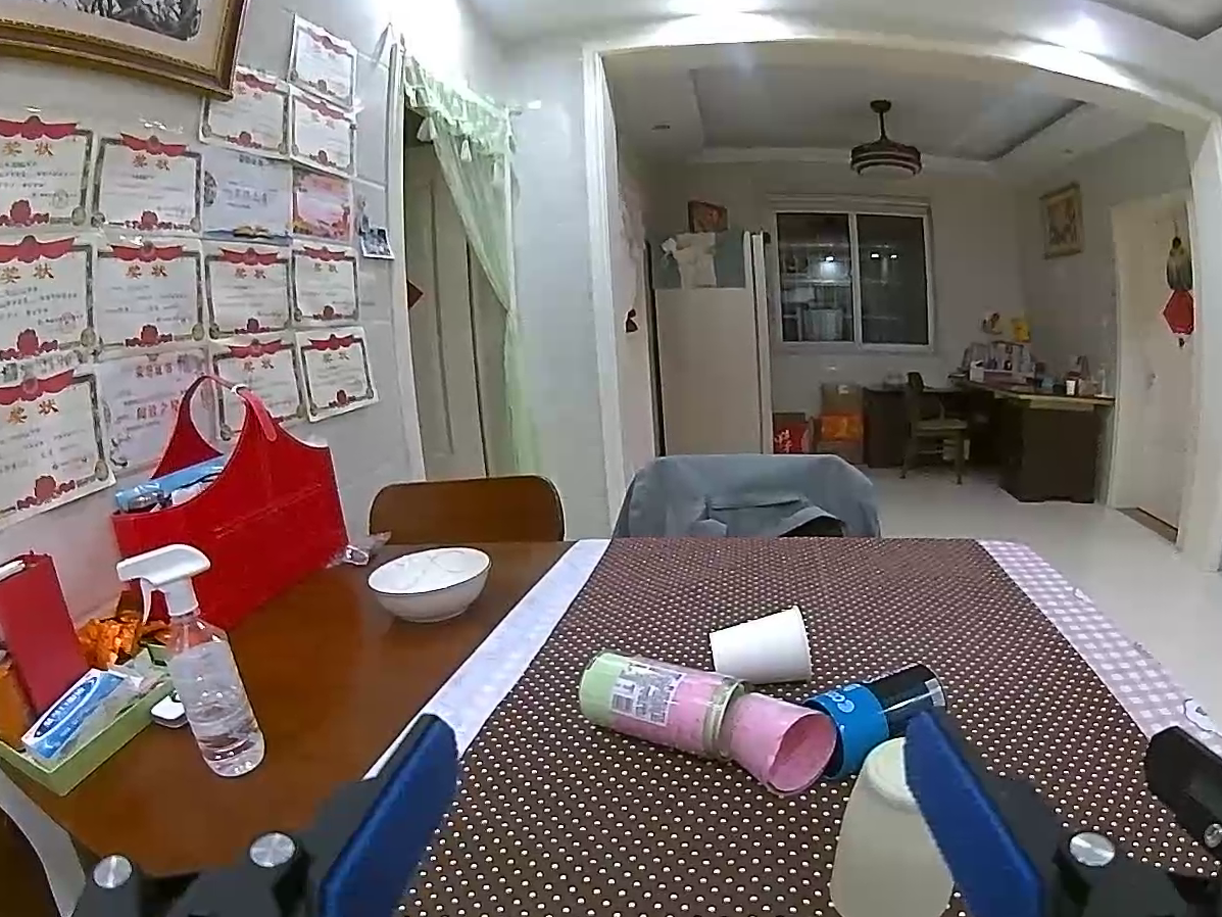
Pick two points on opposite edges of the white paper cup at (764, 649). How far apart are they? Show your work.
True span ≈ 8.8 cm
Edge pixels: (712, 658), (808, 642)
Apparent span = √((808 − 712)² + (658 − 642)²) = 97 px
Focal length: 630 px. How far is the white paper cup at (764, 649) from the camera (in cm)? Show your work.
Depth = focal length × true span ÷ apparent span = 630 × 8.8 ÷ 97 = 57.2 cm
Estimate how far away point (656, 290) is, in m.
3.824
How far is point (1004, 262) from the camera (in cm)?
438.4
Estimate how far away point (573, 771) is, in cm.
47.5
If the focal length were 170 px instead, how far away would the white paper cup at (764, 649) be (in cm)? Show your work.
Depth = focal length × true span ÷ apparent span = 170 × 8.8 ÷ 97 = 15.4 cm
